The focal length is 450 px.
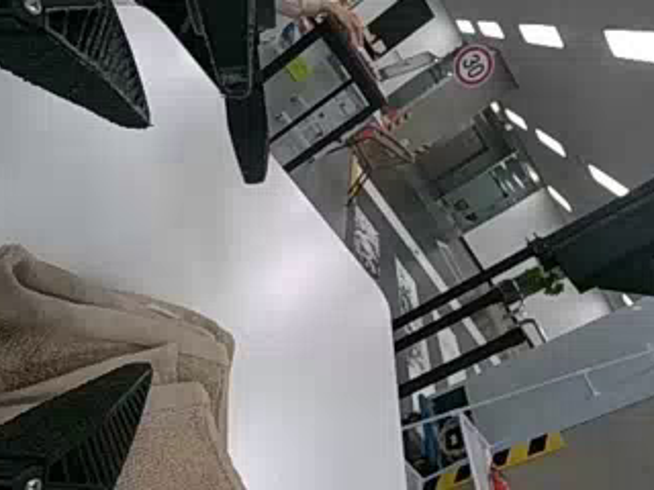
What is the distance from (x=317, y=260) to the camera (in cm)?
63.3

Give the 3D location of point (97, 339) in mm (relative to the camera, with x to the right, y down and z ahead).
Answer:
(-132, 55, 255)

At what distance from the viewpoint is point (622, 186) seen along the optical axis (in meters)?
5.658

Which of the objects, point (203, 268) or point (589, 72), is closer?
point (203, 268)

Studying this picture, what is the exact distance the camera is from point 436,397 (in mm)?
2655

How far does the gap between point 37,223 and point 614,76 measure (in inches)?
211.11

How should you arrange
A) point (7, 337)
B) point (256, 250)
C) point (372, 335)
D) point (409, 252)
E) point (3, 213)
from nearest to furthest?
1. point (7, 337)
2. point (3, 213)
3. point (256, 250)
4. point (372, 335)
5. point (409, 252)

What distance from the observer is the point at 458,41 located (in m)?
7.043

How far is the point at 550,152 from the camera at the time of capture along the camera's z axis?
6.438 metres

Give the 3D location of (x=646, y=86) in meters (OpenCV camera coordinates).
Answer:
(2.915, -1.444, 3.982)

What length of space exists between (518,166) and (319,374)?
6920 mm

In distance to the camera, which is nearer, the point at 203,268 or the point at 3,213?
the point at 3,213

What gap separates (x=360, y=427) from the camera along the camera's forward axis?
1.581 feet

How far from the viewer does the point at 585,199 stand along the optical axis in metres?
6.315

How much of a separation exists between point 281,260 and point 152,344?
0.269m

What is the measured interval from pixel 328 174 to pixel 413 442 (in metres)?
2.452

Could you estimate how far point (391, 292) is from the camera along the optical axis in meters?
3.870

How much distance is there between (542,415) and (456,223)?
5.195 meters

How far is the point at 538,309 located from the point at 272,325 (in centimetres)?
1057.0

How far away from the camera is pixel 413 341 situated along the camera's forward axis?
2.382 meters

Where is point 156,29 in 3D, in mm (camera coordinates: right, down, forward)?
(-230, -291, 594)

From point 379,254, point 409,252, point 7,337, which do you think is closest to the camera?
point 7,337
